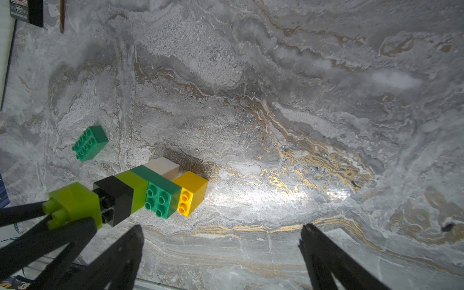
**Question:** Assuming identical actual sizes, which would cover more pixels: the yellow brick at (194, 184) or the lime brick at (73, 203)?
**Answer:** the lime brick

**Question:** A gripper heading camera-left to come level with the lime brick at (73, 203) halts here. Which error is this, overshot or stopped short?
**Answer:** stopped short

**Question:** If someone meant to list the yellow brick at (194, 184) and the lime brick at (73, 203) from right to left but mistakenly went left to right, which would they name first, the yellow brick at (194, 184) or the lime brick at (73, 203)?
**Answer:** the lime brick

**Question:** If an editor dragged the two together until they overlapped, respecting occlusion by depth, which of the yellow brick at (194, 184) or the lime brick at (73, 203) would stay fully visible?
**Answer:** the lime brick

